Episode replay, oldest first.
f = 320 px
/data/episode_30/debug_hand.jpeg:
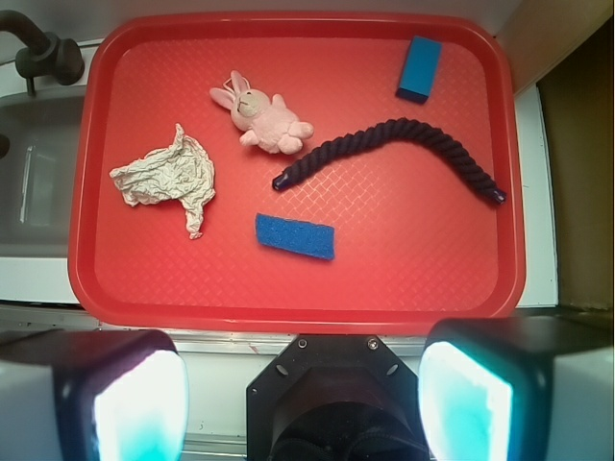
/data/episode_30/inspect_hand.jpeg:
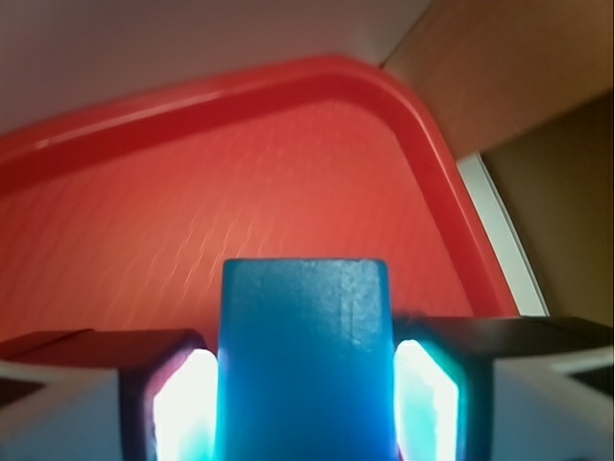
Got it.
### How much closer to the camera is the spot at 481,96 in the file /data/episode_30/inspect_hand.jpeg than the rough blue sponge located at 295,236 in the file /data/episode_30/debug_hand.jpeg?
12.3 centimeters

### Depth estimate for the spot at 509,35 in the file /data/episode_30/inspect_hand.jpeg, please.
12.2 centimeters

